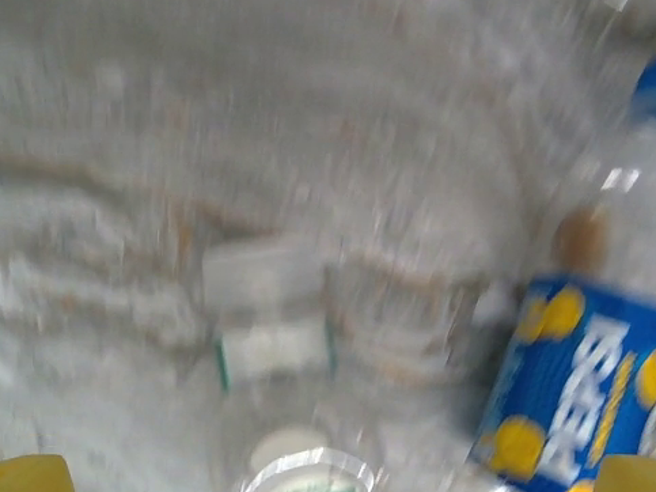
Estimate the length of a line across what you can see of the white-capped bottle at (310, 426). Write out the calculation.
Physical size ≈ 6.0 cm
Edges: (218, 435), (368, 421)
Apparent size = √((368 - 218)² + (435 - 421)²) = 151 px
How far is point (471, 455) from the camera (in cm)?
20.2
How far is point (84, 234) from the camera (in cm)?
19.8
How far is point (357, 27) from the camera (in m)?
0.21
